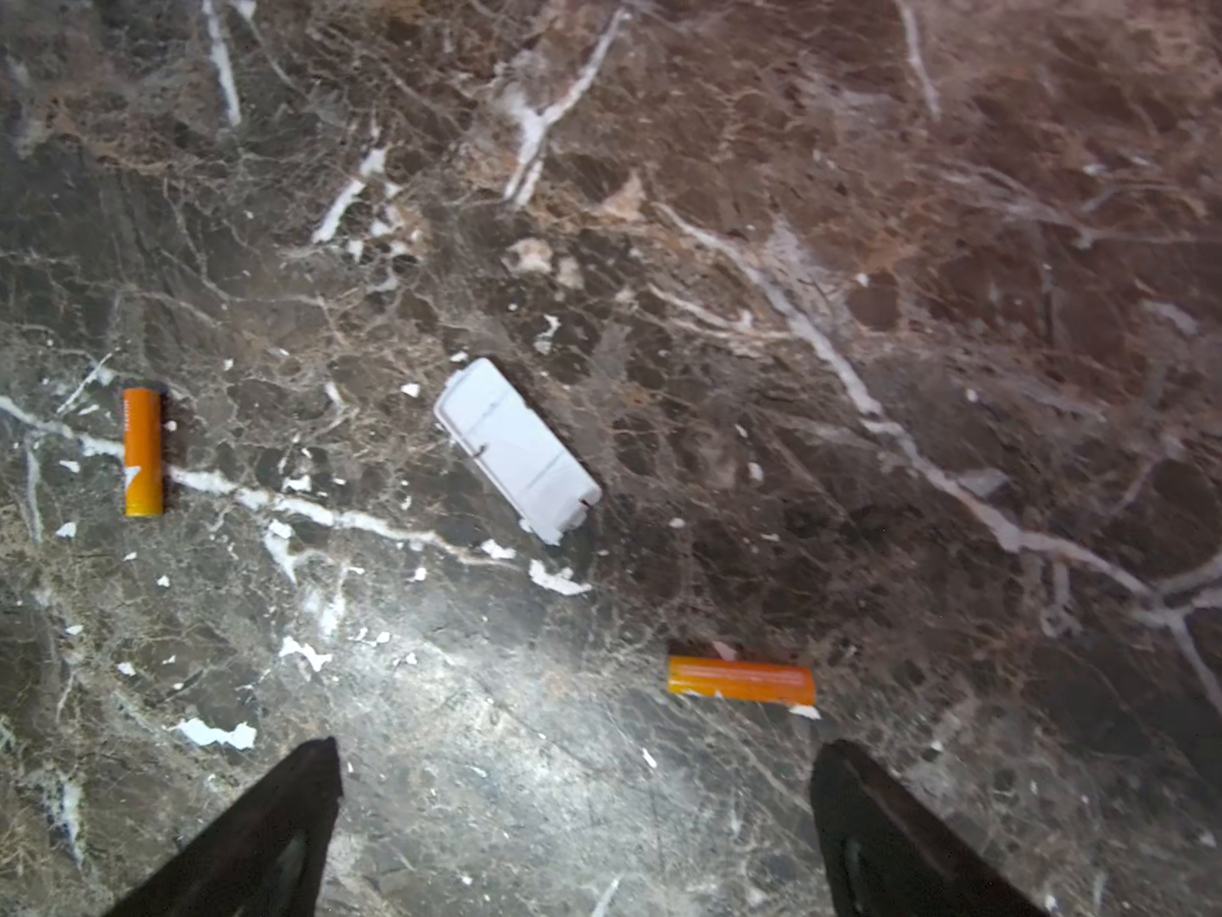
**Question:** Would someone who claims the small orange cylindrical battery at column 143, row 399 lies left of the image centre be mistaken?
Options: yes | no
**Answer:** no

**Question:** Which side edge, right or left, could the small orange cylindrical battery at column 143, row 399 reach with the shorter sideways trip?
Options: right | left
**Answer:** left

